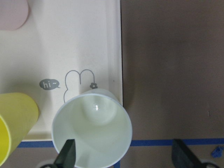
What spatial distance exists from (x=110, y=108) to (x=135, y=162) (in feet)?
0.316

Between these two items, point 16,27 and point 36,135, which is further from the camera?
point 36,135

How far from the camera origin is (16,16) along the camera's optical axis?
0.188 metres

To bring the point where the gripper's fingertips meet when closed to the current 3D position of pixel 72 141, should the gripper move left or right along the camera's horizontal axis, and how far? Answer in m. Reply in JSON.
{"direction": "left", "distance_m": 0.047}

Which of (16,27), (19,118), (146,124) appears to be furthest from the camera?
(146,124)

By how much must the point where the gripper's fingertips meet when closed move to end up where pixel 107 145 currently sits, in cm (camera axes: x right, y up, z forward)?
(-1.8, -1.3, 2.5)

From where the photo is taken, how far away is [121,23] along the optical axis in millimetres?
220

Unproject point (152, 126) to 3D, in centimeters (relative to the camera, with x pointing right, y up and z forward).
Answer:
(5.9, -6.2, 24.4)

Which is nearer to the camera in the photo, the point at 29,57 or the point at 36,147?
the point at 29,57

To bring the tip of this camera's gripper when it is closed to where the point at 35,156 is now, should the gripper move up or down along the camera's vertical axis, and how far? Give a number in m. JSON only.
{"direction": "down", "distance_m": 0.054}

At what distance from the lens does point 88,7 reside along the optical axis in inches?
8.45

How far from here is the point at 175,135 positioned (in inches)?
9.71

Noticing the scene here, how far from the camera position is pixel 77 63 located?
0.227 m

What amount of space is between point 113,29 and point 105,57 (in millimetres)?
39

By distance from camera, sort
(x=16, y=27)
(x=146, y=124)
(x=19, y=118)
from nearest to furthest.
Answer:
(x=19, y=118)
(x=16, y=27)
(x=146, y=124)

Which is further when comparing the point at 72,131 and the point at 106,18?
the point at 106,18

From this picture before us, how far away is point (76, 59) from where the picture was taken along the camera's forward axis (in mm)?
226

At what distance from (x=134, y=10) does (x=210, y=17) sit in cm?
10.4

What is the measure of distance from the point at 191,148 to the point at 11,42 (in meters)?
0.305

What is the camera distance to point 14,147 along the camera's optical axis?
165mm

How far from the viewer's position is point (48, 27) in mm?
219

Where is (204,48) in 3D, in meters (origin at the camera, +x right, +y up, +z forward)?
(0.127, 0.050, 0.226)

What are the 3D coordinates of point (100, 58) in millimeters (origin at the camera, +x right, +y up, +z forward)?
(-18, 36, 226)

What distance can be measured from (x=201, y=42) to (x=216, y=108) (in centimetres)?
10.0

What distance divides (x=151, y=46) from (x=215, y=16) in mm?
94

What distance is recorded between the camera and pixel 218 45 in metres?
0.225

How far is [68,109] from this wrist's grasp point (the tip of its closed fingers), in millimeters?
74
